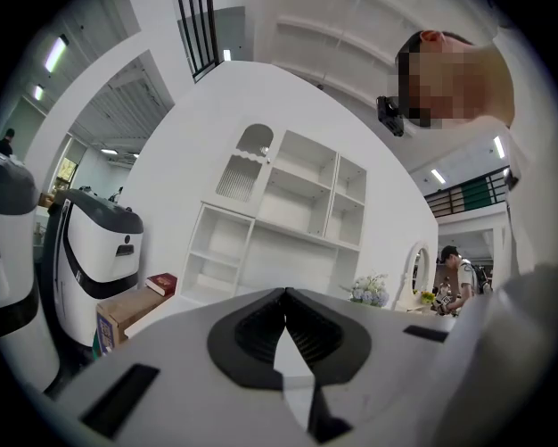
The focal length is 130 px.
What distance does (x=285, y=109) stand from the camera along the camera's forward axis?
1.142 metres

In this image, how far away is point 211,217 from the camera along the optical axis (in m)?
0.764

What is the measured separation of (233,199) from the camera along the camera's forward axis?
0.650 meters

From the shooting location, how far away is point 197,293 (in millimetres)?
637

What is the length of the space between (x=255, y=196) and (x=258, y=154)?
10.15 inches

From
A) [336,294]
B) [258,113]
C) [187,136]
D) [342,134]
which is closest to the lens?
[336,294]

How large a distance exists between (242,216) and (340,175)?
0.901 metres

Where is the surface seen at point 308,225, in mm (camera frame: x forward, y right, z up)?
(971, 219, -13)

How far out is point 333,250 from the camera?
1029 millimetres

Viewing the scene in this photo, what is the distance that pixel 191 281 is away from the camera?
66.8cm

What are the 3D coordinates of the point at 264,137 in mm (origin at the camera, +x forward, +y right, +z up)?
(738, -91, 523)

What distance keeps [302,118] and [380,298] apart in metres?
1.560

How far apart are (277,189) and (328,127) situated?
0.946 meters

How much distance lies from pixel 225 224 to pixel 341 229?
89.4 cm

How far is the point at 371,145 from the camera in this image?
127.1cm

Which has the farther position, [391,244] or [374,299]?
[391,244]

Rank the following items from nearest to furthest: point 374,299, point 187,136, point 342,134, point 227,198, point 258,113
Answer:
point 374,299 < point 227,198 < point 187,136 < point 258,113 < point 342,134

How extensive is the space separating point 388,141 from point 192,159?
6369 millimetres

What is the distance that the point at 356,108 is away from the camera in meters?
3.378

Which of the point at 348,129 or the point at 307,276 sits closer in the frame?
the point at 307,276

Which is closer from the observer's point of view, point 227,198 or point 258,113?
point 227,198

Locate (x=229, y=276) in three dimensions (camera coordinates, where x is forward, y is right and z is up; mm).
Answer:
(879, -347, -369)

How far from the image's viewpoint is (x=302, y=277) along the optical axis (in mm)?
958
